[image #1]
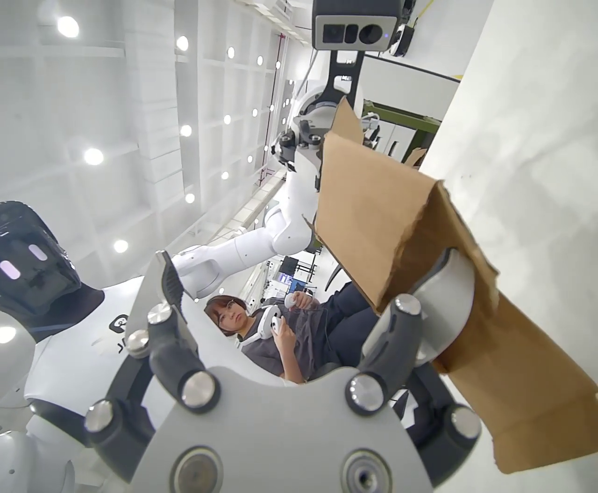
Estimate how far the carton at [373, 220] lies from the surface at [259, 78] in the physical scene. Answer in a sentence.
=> A straight line from the surface at [259, 78] to the carton at [373, 220] would be 7.45 m long.
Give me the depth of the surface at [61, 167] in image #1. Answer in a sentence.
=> From the lens, the surface at [61, 167] in image #1 is about 3.14 m away.
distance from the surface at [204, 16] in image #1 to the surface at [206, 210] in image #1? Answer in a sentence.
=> The real-world distance between the surface at [204, 16] in image #1 and the surface at [206, 210] in image #1 is approximately 4.22 m.
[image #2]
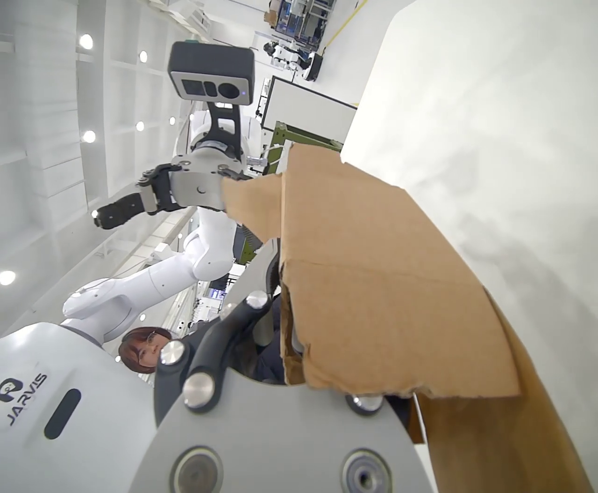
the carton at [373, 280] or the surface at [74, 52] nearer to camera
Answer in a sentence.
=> Depth-wise, of the carton at [373, 280] and the surface at [74, 52], the nearer is the carton at [373, 280].
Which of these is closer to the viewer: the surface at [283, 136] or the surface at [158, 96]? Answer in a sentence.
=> The surface at [283, 136] and the surface at [158, 96] differ in depth, and the closer of them is the surface at [283, 136].
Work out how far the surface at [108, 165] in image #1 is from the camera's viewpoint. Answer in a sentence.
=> The camera sees the surface at [108, 165] in image #1 at a depth of 3.76 m.
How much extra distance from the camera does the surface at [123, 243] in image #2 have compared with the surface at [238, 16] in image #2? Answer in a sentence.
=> Along the depth axis, the surface at [123, 243] in image #2 lies beyond the surface at [238, 16] in image #2 by 0.84 m.
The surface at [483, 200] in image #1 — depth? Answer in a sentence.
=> Relative to the camera, the surface at [483, 200] in image #1 sits at a depth of 0.28 m.
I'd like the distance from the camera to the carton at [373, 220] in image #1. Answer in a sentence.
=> Seen from the camera, the carton at [373, 220] in image #1 lies at a depth of 0.11 m.
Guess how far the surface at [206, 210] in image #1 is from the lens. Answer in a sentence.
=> The distance between the lens and the surface at [206, 210] in image #1 is 6.13 m.
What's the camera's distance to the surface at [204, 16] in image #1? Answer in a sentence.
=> The surface at [204, 16] in image #1 sits 4.09 m from the camera.
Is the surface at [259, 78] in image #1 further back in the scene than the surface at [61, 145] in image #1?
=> yes
